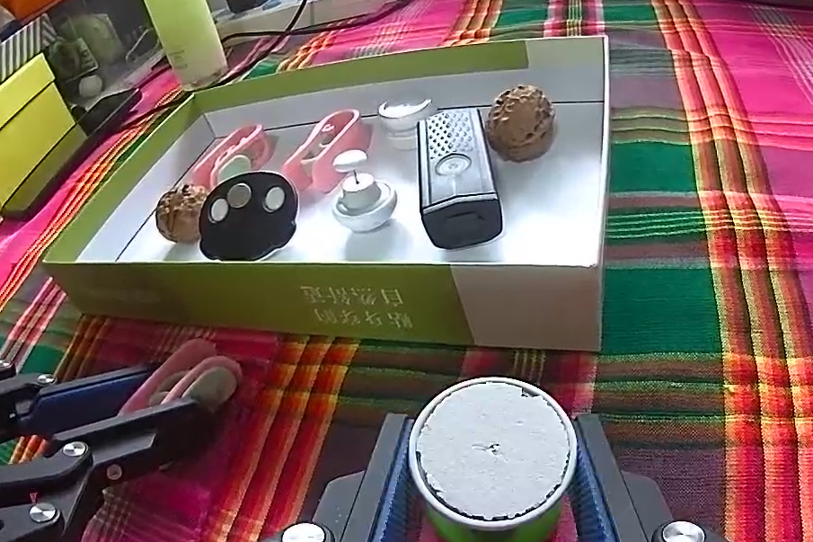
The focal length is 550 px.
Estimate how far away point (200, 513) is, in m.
0.143
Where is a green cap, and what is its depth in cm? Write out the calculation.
Position in the image: (490, 473)
Endpoints: (410, 437), (567, 496)
Size in pixels = √((567 - 410)² + (496 - 437)²) = 168 px
Actual size ≈ 3.4 cm
Depth = focal length × actual size / size in pixels = 550 × 3.4 / 168 = 11.1 cm
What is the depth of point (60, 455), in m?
0.109
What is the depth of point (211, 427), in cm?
15.9
